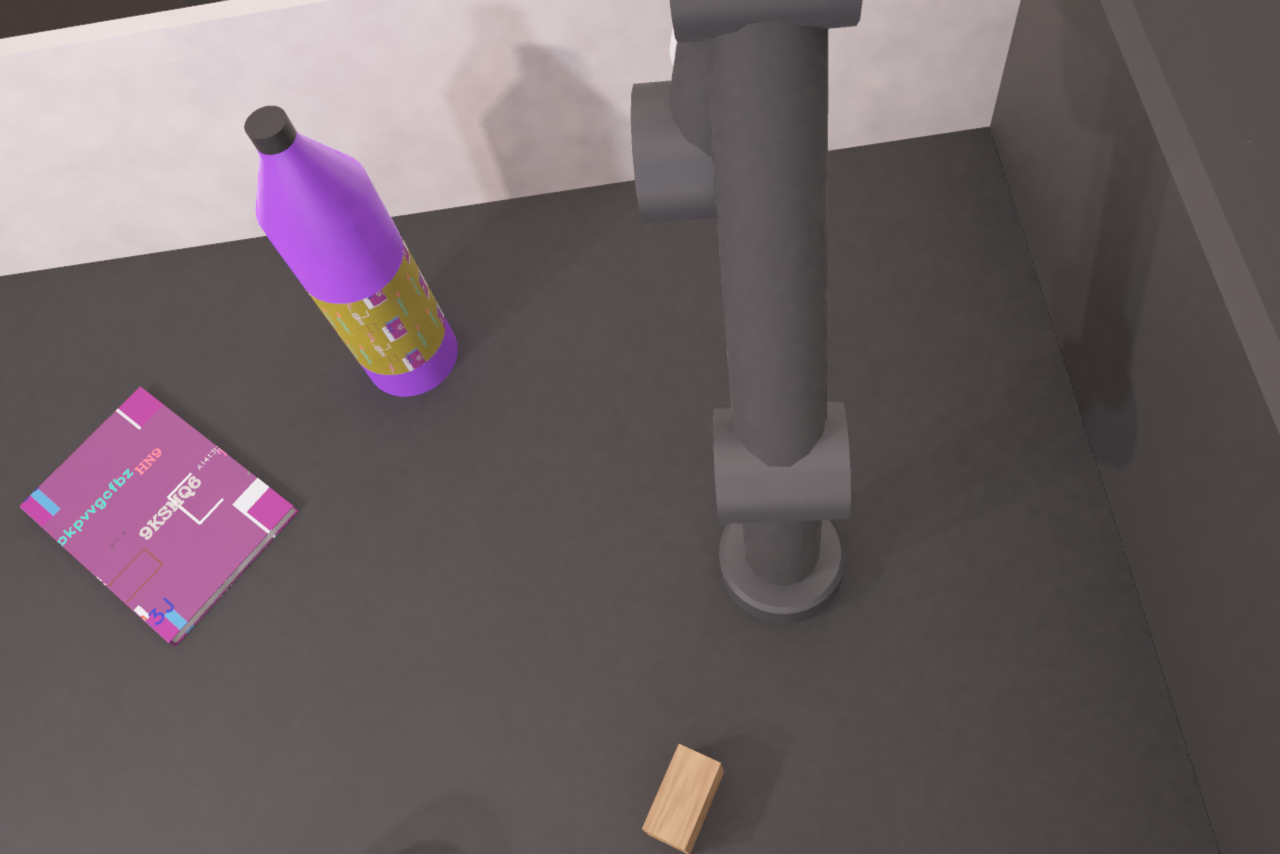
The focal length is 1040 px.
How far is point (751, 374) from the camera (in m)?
0.587
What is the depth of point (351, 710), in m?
0.832
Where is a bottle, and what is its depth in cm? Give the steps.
Pixel: (349, 256)
Opposite edges: (300, 281), (389, 216)
Span in pixels = sqrt((389 - 300)^2 + (281 - 216)^2) = 110 px
Physical span: about 8.5 cm
Depth = focal length * physical span / span in pixels = 1040 * 8.5 / 110 = 80.4 cm
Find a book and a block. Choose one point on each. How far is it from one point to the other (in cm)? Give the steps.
Book: at (158, 514), depth: about 92.2 cm
Block: at (683, 799), depth: about 72.9 cm
Offset across the image: about 49.4 cm
Depth offset = 92.2 - 72.9 = 19.3 cm
Total distance = sqrt(offset across the image^2 + depth offset^2) = sqrt(49.4^2 + 19.3^2) = 53.0 cm
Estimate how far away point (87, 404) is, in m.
1.002
